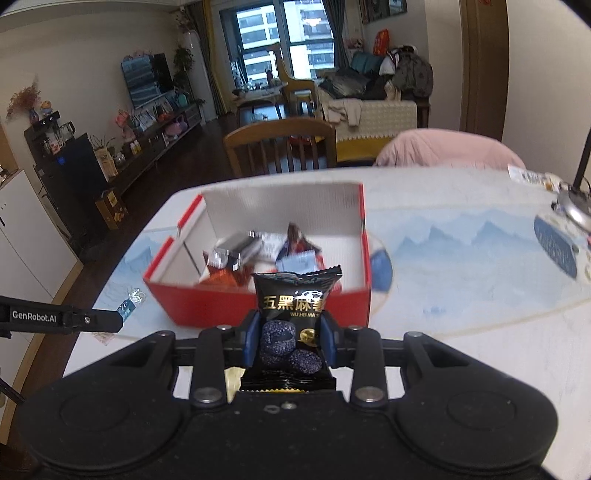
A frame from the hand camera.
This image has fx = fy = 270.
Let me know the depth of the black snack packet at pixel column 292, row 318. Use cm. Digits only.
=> 13.5
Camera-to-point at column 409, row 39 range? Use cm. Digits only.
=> 170.9
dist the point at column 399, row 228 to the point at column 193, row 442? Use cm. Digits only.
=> 49.8
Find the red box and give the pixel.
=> column 209, row 305
